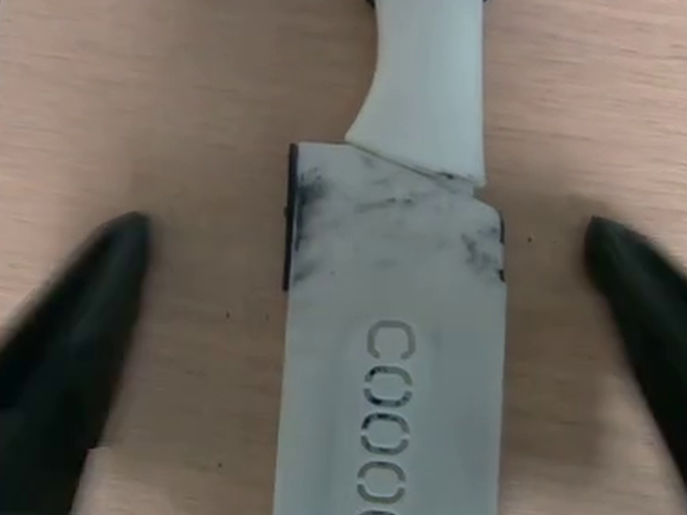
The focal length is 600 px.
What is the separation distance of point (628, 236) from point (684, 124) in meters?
0.041

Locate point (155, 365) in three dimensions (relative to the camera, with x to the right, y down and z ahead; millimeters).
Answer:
(-37, 21, 119)

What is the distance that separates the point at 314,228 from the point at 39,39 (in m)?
0.077

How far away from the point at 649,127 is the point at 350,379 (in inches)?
3.45

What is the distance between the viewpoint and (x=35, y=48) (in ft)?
0.422

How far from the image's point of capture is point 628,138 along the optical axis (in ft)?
0.437

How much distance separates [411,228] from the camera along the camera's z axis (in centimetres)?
10.9

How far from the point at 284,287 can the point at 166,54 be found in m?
0.058

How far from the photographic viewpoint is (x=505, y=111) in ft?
0.434

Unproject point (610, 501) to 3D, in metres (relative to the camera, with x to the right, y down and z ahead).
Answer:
(0.052, 0.048, 0.121)

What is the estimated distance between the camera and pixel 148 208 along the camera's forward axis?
0.407 feet

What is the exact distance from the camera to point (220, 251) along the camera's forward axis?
0.405ft

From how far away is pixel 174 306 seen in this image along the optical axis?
121mm

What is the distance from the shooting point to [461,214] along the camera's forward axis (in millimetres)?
110

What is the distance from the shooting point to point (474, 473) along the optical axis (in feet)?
0.346

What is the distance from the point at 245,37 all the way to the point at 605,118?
8.1cm

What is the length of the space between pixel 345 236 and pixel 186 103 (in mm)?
49

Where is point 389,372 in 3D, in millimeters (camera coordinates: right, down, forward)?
(8, 20, 105)
